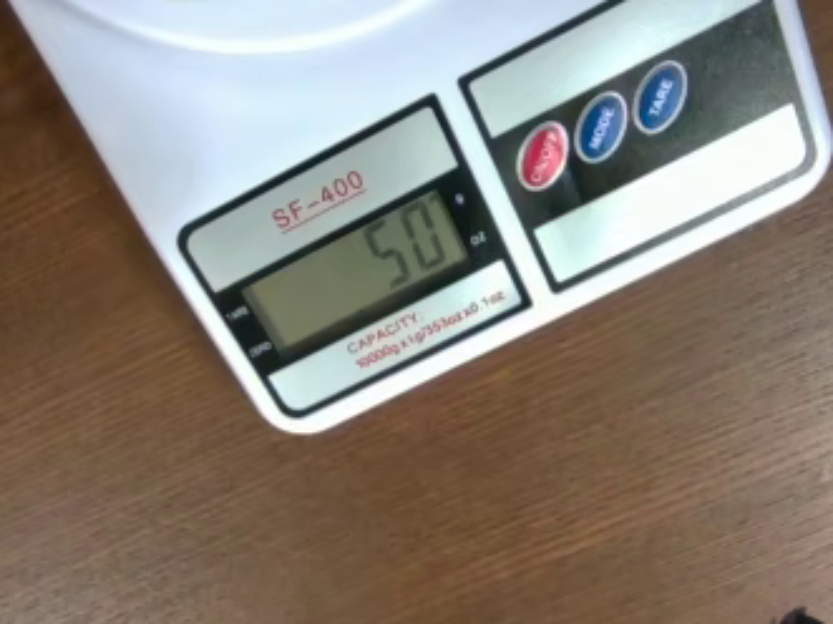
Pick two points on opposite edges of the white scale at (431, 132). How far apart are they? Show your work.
Real size ≈ 16.5 cm
Edge pixels: (111, 171), (824, 171)
Apparent size = 824 - 111 = 713 px
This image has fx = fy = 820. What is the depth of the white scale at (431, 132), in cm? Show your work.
Depth = focal length · real size / apparent size = 820 · 16.5 / 713 = 19.0 cm
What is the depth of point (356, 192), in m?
0.189
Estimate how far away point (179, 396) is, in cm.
22.5
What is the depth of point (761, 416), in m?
0.224
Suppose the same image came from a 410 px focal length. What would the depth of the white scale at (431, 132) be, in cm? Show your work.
Depth = focal length · real size / apparent size = 410 · 16.5 / 713 = 9.5 cm
